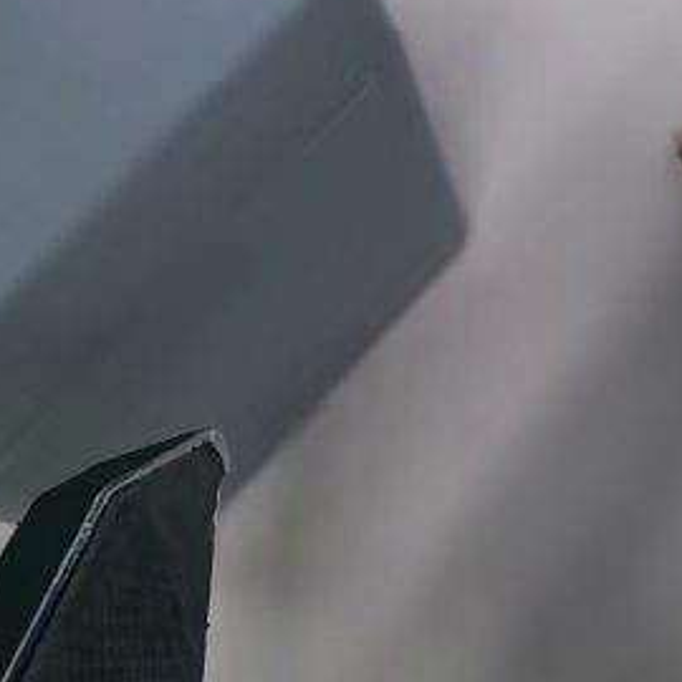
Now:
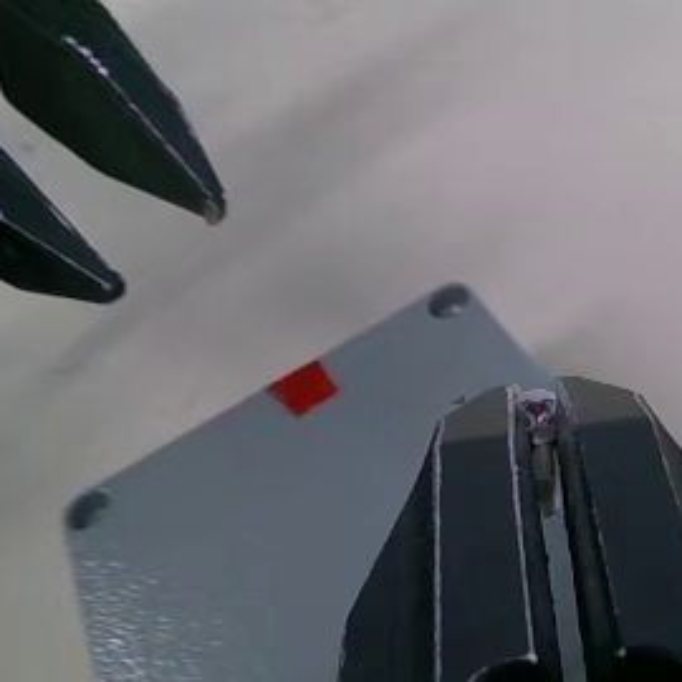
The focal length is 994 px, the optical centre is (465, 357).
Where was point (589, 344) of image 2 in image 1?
out of view
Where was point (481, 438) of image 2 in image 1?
on the gripper
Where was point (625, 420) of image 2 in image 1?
on the gripper
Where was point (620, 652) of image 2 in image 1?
on the gripper
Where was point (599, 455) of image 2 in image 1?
on the gripper
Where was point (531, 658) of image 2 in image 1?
on the gripper
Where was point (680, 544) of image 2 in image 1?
on the gripper
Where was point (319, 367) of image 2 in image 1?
moved
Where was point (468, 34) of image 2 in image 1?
out of view
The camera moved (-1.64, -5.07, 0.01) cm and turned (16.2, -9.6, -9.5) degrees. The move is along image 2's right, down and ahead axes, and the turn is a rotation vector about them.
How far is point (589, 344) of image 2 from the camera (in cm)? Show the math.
Same point in image 1: out of view, so can't triangulate
Depth ≈ 21.9 cm
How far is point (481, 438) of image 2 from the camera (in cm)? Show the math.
Same point in image 1: it moves with the camera, so can't triangulate
Depth ≈ 8.5 cm
